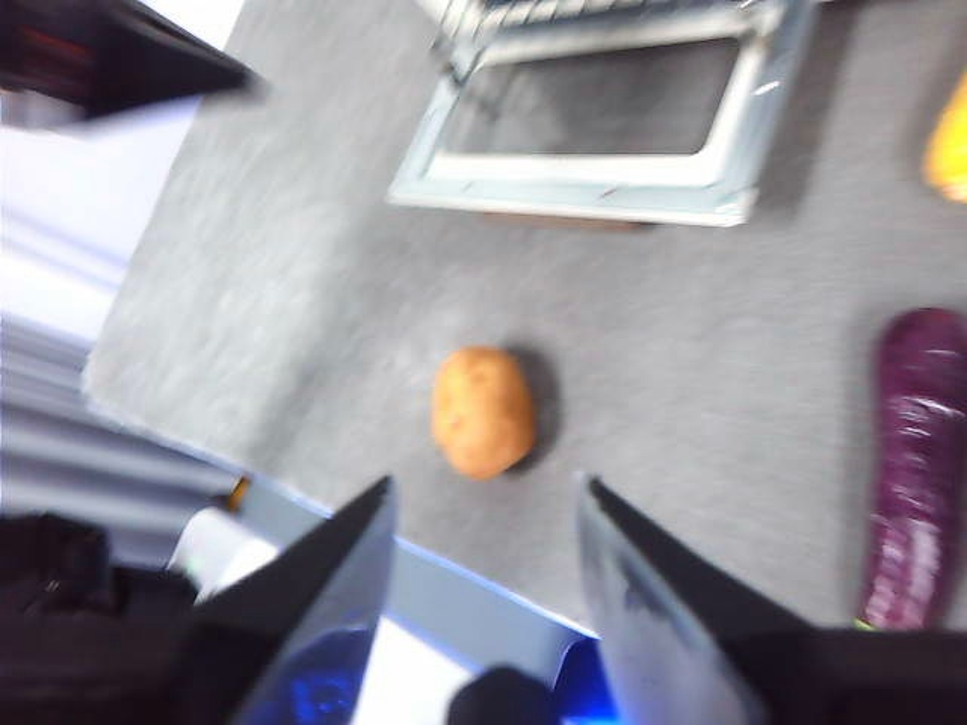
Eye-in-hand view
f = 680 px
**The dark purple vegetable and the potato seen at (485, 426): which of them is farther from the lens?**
potato

